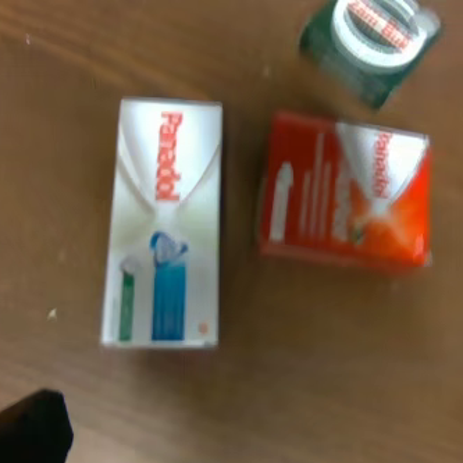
Side of the white box seen at (161, 284) with respect to the end effector: left or right?
Answer:
left
how far do I still have to push forward to be even with the white box seen at (161, 284)
(Unit: metres) No need to be exact. Number only.
Answer:
0.11
